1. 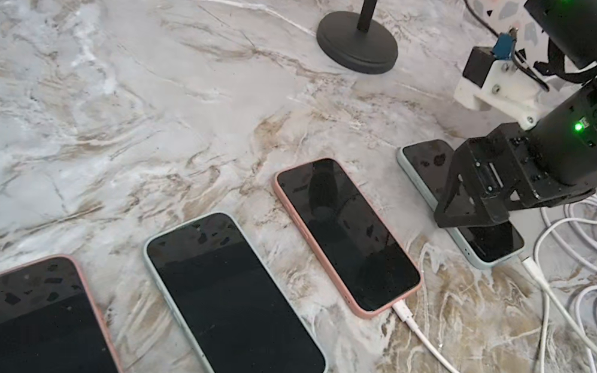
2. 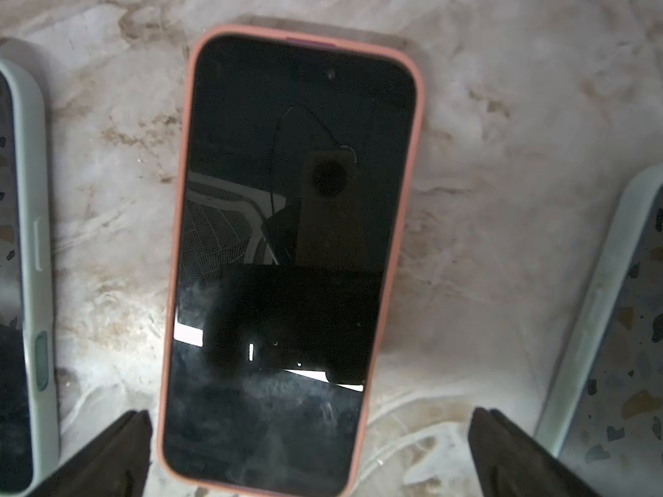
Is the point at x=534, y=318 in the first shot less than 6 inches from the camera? no
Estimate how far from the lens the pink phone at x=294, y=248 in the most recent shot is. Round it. about 4 inches
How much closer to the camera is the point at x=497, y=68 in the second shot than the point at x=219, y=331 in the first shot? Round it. 6 inches
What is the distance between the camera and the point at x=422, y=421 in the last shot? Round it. about 5 inches
